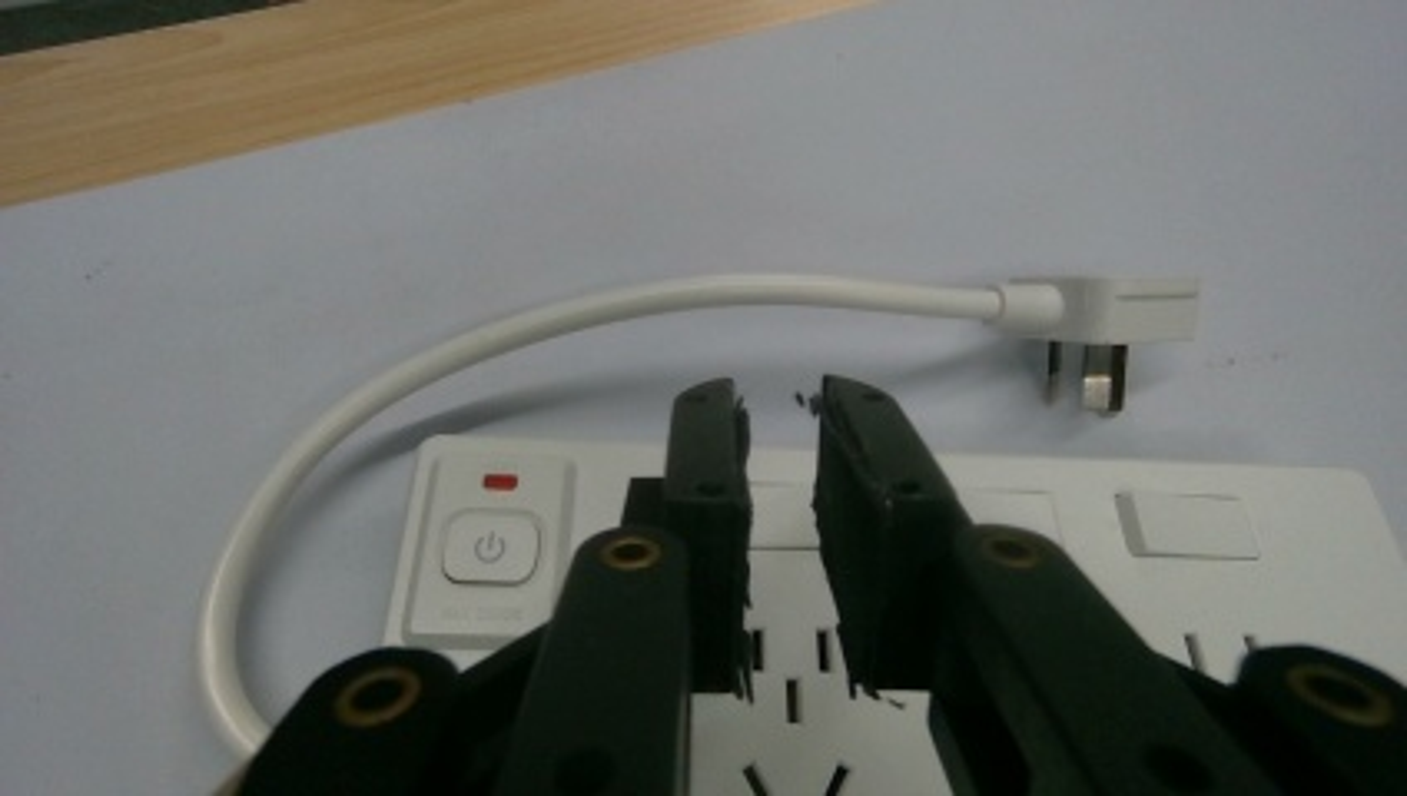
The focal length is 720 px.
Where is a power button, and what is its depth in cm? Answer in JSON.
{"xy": [489, 538], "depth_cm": 14.0}
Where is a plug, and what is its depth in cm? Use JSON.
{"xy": [1129, 310], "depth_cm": 16.8}
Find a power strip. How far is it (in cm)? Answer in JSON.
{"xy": [1242, 555], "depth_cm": 15.2}
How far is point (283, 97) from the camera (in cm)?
25.5
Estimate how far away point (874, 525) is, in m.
0.08
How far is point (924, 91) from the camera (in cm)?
25.1
